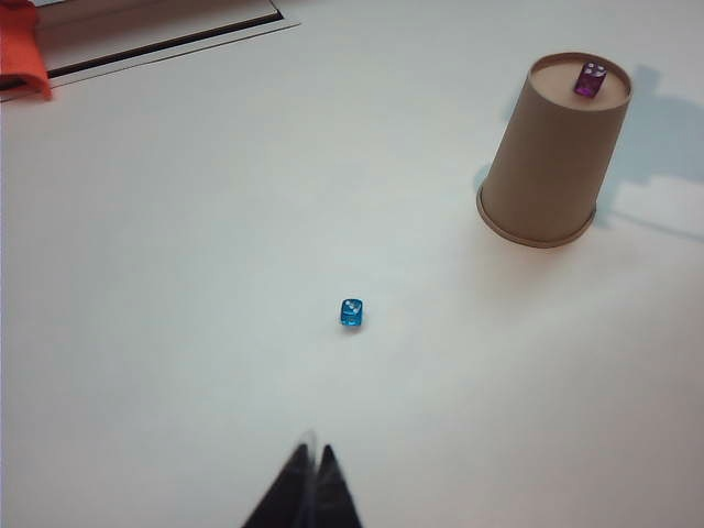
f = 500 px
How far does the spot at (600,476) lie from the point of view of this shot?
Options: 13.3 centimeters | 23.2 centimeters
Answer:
23.2 centimeters
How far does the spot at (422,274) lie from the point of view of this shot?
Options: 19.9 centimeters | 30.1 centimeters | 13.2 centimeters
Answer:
30.1 centimeters
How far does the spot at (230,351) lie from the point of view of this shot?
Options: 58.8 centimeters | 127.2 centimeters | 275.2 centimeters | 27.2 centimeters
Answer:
27.2 centimeters
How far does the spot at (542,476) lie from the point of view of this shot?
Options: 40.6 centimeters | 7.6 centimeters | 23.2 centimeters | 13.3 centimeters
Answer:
23.2 centimeters
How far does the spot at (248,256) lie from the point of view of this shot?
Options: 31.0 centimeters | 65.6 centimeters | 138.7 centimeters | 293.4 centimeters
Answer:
31.0 centimeters
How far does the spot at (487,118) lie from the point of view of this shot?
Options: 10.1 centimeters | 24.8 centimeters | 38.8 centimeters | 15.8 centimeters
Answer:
38.8 centimeters
